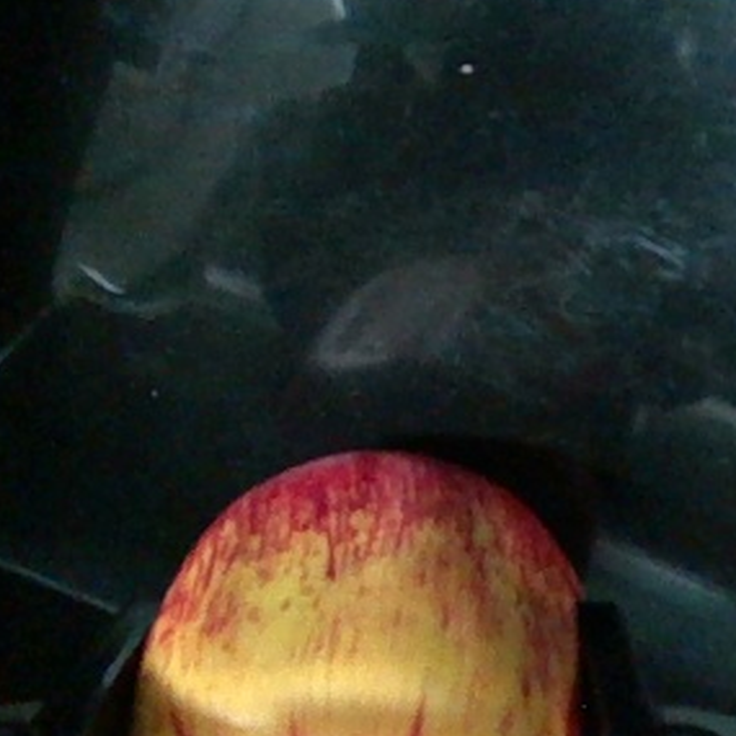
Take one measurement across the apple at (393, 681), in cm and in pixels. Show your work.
Real size: about 5.6 cm
Opposite edges: (140, 681), (574, 681)
Size in the image = 574 - 140 = 434 px
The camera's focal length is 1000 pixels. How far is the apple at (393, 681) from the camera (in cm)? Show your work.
Distance from the camera = focal length * real size / size in the image = 1000 * 5.6 / 434 = 12.9 cm
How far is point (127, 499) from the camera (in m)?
0.18
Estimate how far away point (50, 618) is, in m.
0.19
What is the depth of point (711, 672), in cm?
17.4
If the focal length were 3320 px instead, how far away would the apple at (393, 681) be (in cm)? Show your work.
Distance from the camera = focal length * real size / size in the image = 3320 * 5.6 / 434 = 42.8 cm
